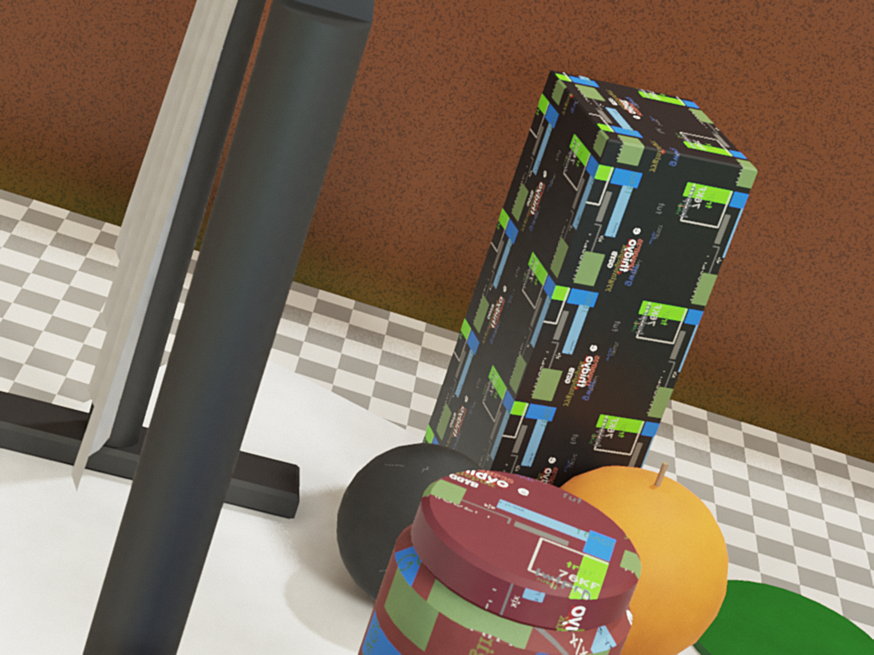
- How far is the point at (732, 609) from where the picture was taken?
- roughly 1007 mm
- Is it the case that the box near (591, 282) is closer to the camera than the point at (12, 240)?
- yes
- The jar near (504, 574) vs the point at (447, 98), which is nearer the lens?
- the jar near (504, 574)
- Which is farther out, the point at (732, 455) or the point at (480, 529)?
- the point at (732, 455)
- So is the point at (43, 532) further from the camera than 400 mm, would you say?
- yes
